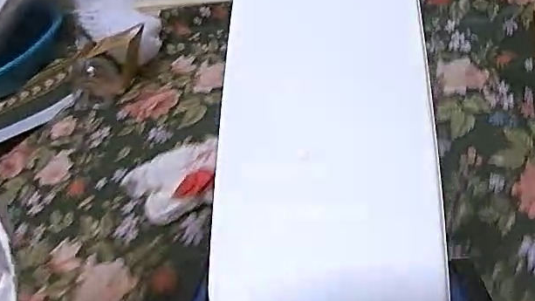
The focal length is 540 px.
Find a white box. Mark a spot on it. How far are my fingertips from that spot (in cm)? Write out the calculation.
Where the fingertips would meet: at (331, 287), depth ≈ 12.9 cm
White box: at (330, 192), depth ≈ 11.5 cm
Forward = object depth − fingertip depth = 11.5 − 12.9 = -1.4 cm
Right of the fingertips ≈ 0.0 cm
Down from the fingertips ≈ -2.5 cm
Total distance = √(forward² + right² + down²) = √((-1.4)² + 0.0² + (-2.5)²) = 2.9 cm
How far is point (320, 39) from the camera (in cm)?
13.4
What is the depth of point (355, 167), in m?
0.118
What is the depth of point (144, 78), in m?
0.599
